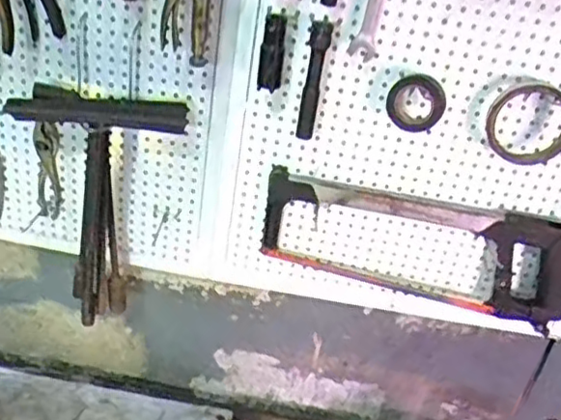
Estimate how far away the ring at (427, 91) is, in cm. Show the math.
Opposite edges: (385, 103), (446, 103)
Actual size ≈ 6.9 cm
Apparent size = 446 - 385 = 61 px
Focal length ≈ 670 px
Depth = focal length × actual size / apparent size = 670 × 6.9 / 61 = 75.8 cm
